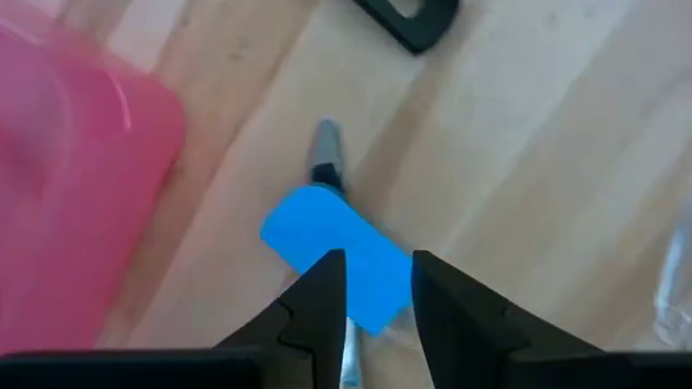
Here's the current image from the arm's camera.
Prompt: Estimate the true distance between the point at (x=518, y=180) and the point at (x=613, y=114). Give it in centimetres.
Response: 3.8 cm

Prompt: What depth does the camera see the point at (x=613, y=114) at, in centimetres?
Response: 13.9 cm

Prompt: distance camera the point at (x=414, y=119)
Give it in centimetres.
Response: 14.7 cm

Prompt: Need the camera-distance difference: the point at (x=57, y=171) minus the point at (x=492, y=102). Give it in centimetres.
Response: 2.2 cm

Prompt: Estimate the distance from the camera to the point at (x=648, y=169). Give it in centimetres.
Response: 14.1 cm

